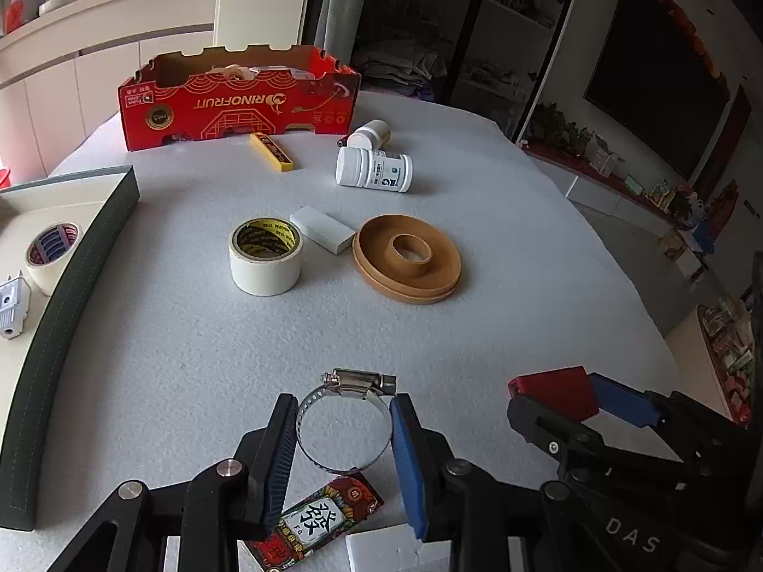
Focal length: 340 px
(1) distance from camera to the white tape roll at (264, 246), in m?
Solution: Around 0.232 metres
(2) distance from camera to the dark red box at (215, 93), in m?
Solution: Around 0.294 metres
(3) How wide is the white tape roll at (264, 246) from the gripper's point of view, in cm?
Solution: Around 4.3 centimetres
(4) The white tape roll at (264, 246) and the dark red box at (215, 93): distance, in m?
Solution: Around 0.227 metres
